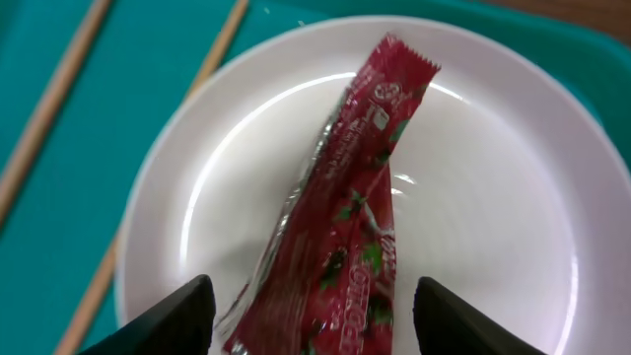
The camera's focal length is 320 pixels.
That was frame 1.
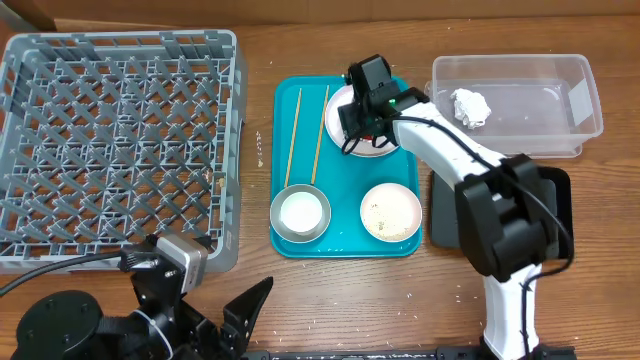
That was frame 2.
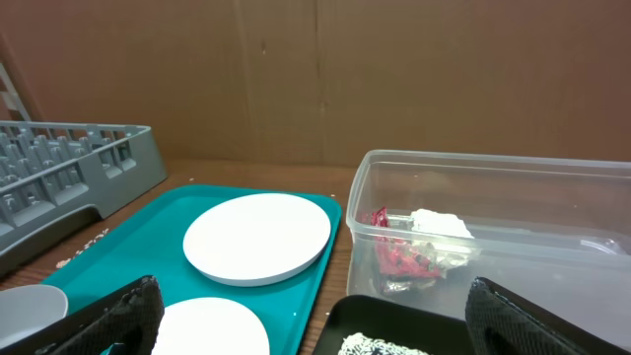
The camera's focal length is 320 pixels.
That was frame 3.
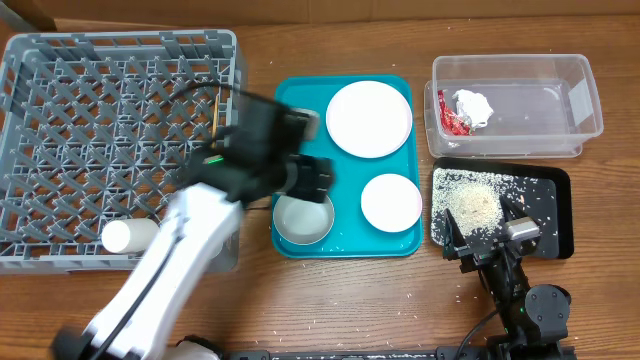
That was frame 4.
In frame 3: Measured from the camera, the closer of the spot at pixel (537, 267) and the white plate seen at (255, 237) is the spot at pixel (537, 267).
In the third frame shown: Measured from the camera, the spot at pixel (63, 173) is 44 centimetres away.
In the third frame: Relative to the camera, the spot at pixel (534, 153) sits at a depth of 54 centimetres.
